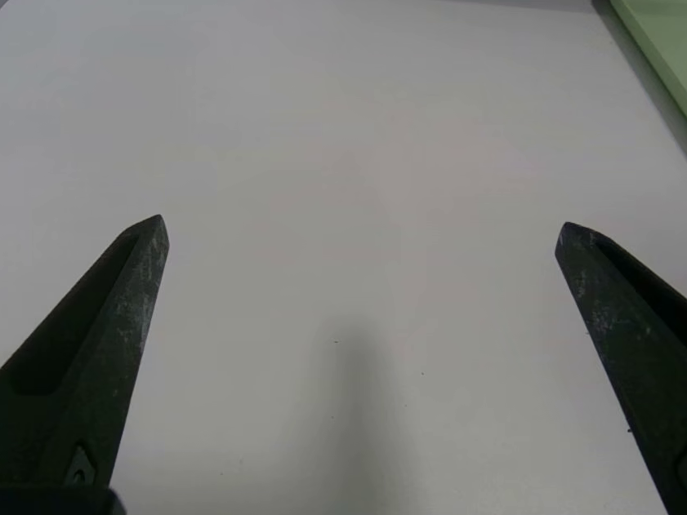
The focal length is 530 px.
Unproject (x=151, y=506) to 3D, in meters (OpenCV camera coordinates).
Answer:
(-0.057, 0.074, 0.153)

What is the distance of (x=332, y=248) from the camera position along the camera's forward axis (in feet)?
0.74

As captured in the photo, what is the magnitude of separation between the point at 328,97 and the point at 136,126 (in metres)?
0.10

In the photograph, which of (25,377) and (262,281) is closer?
(25,377)

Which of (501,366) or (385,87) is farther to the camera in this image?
(385,87)

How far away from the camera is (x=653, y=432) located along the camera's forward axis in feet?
0.29

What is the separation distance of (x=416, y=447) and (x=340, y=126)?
0.17m

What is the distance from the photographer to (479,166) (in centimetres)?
26.8

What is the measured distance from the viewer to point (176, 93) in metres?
0.29

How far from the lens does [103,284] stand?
9.2 centimetres

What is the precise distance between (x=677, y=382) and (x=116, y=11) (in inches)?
14.71

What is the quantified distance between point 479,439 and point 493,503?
0.065ft

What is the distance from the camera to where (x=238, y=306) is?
0.660 ft

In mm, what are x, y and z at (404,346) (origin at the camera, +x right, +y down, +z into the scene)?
(23, 33, 197)

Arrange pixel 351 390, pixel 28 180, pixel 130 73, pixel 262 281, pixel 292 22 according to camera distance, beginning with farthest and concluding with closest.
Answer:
pixel 292 22, pixel 130 73, pixel 28 180, pixel 262 281, pixel 351 390

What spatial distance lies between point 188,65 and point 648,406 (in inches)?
11.47

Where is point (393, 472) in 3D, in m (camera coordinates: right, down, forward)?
(0.016, 0.068, 0.167)

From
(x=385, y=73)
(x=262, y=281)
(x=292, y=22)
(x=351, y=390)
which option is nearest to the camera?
(x=351, y=390)

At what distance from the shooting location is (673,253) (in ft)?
0.79

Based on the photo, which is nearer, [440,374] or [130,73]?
[440,374]

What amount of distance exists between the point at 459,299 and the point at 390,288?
0.03 meters

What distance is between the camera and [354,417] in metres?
0.18

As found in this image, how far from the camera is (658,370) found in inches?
3.46
